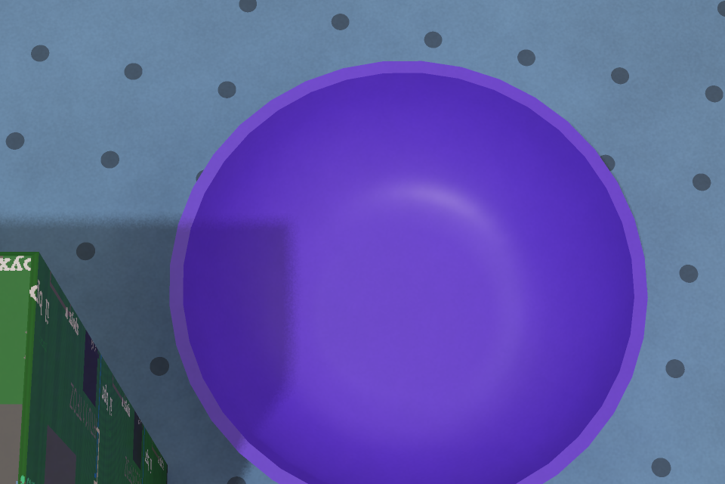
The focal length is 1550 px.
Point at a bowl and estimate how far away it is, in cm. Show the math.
Location: (408, 283)
Edges: (170, 272), (645, 272)
Size in the image = 645 − 170 = 475 px
Real size ≈ 10.6 cm
Distance from the camera = focal length × real size ÷ size in the image = 1550 × 10.6 ÷ 475 = 34.6 cm
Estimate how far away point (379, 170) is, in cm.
37.9
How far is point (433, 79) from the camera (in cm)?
36.3
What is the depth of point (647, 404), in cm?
37.1
